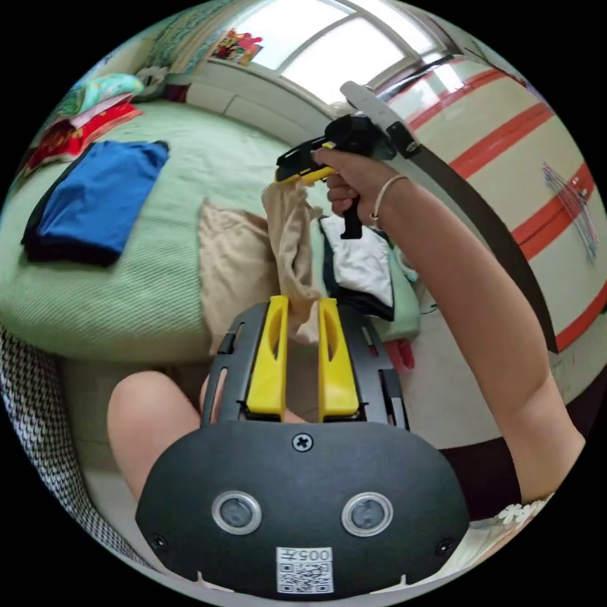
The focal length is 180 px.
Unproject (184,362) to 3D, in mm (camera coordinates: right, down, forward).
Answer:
(-226, 102, 275)

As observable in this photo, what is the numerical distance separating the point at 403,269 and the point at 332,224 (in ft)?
2.451

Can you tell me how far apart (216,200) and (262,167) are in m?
0.408

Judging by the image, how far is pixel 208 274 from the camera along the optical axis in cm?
28.8

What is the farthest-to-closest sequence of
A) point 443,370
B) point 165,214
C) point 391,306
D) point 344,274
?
point 443,370 → point 391,306 → point 344,274 → point 165,214

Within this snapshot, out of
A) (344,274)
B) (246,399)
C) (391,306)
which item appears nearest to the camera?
(246,399)

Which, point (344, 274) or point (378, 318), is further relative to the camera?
point (378, 318)

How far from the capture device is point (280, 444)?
0.149 ft

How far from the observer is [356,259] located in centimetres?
51.4

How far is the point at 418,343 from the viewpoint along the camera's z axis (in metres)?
1.117

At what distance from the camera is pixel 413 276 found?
1.027 metres

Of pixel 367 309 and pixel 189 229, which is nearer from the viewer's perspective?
pixel 189 229

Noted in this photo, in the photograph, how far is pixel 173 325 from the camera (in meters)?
0.240

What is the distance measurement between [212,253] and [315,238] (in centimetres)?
35.6

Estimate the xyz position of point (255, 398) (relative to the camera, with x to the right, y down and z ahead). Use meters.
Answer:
(-0.021, 0.037, 0.065)

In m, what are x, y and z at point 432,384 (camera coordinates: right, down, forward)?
(0.909, 0.553, 1.014)

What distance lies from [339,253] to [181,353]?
47.0cm

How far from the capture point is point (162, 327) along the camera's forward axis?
230 millimetres

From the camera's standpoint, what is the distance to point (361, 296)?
18.75 inches

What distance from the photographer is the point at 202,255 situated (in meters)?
0.299

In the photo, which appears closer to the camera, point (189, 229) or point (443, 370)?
point (189, 229)

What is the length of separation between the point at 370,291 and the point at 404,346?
2.549ft

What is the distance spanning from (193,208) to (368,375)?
1.531 ft
